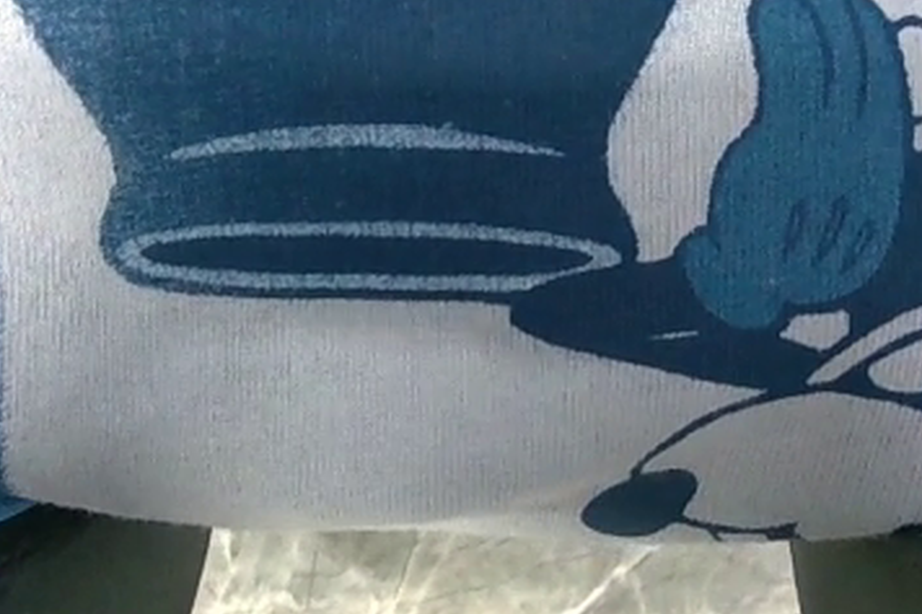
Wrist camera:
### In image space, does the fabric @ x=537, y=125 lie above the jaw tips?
yep

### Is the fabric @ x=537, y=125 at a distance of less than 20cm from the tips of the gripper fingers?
yep

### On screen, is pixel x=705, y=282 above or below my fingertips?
above

